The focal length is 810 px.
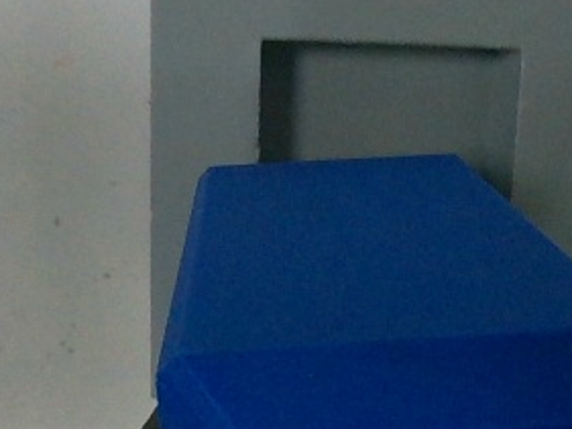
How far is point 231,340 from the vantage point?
0.07 metres

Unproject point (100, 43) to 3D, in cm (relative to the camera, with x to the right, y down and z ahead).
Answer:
(-5.1, -4.7, 22.2)

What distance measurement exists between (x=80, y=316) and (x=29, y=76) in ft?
0.23

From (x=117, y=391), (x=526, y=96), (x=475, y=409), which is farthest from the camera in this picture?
(x=117, y=391)

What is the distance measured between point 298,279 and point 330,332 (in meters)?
0.01

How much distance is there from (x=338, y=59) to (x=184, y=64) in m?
0.03

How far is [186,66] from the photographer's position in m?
0.15

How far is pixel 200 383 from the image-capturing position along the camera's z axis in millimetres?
69

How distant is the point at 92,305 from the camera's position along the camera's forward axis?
0.763ft

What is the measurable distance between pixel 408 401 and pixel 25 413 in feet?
0.63

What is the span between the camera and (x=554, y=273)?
0.09 m

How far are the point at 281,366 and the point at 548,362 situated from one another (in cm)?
2.4

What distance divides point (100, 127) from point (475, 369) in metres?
0.17

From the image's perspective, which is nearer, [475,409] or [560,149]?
[475,409]

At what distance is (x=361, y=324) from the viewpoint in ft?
0.24

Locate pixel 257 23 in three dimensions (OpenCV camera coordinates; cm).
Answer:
(-0.5, -3.5, 15.0)

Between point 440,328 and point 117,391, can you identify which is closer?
point 440,328

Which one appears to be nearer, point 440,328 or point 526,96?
point 440,328

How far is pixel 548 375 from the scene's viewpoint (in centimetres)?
7.1

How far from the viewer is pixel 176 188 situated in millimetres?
156

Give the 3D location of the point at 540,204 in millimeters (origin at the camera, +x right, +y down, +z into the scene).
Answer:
(51, -2, 162)

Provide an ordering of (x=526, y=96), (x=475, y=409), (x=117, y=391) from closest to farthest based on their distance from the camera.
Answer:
(x=475, y=409) → (x=526, y=96) → (x=117, y=391)

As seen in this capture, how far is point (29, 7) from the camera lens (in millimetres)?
217
